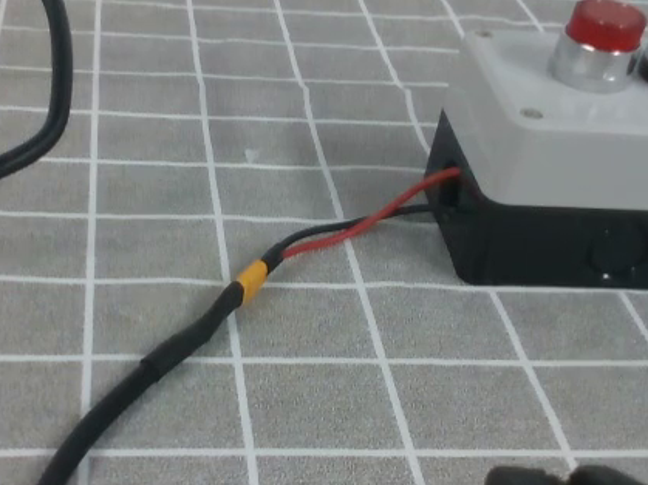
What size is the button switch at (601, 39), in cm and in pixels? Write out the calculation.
True span ≈ 3.2 cm
Edges: (582, 91), (616, 0)
Apparent span = sqrt((616 - 582)^2 + (91 - 0)^2) = 97 px
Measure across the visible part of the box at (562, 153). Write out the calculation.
True span ≈ 8.9 cm
Edges: (562, 31), (562, 286)
Apparent span = 286 - 31 = 255 px
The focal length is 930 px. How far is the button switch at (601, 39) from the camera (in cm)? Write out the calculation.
Depth = focal length * true span / apparent span = 930 * 3.2 / 97 = 30.7 cm
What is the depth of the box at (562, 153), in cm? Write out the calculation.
Depth = focal length * true span / apparent span = 930 * 8.9 / 255 = 32.5 cm
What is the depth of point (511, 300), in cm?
33.6
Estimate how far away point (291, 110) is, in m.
0.428
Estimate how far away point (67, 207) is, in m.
0.361
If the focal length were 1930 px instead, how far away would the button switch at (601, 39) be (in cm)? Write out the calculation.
Depth = focal length * true span / apparent span = 1930 * 3.2 / 97 = 63.7 cm
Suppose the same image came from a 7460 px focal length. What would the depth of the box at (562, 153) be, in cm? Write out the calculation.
Depth = focal length * true span / apparent span = 7460 * 8.9 / 255 = 260.4 cm
